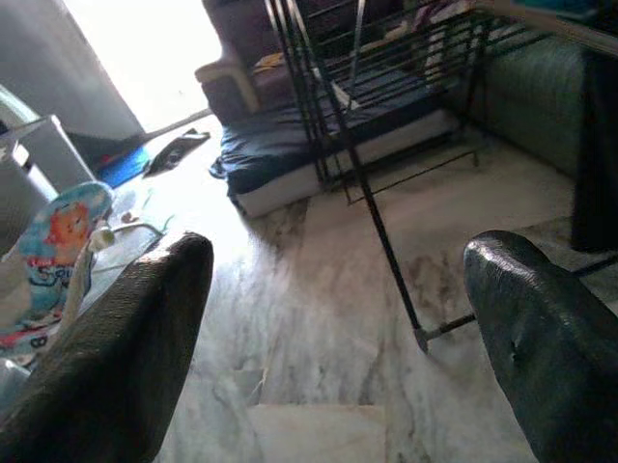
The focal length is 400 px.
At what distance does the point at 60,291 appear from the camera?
1287 millimetres

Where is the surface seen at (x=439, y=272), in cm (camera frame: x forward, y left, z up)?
(105.0, -34.2, -11.6)

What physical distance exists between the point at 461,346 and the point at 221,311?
682mm

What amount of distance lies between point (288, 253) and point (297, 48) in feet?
2.038

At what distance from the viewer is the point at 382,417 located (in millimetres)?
810

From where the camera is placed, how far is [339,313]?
104.6 cm

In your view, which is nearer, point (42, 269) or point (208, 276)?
point (208, 276)

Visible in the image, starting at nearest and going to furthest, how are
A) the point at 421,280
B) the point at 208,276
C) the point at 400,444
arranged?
1. the point at 208,276
2. the point at 400,444
3. the point at 421,280

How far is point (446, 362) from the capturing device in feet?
2.814

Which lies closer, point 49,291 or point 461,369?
point 461,369

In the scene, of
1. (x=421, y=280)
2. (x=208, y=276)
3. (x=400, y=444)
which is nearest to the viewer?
(x=208, y=276)

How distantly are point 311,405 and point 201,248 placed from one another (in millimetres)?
873

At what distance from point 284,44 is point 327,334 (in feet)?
2.396

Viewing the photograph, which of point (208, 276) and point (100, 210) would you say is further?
point (100, 210)

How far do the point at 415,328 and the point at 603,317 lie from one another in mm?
851

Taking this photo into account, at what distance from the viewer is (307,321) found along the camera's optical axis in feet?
3.473

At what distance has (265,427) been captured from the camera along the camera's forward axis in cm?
86.8

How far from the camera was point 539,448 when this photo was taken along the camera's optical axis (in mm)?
72

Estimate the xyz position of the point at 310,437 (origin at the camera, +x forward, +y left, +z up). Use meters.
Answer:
(0.823, 0.003, -0.439)

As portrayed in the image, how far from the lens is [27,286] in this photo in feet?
4.127

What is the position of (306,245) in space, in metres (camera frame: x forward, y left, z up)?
(1.302, 0.018, -0.053)

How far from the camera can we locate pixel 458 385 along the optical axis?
813 mm

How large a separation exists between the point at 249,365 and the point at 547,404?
3.320 ft
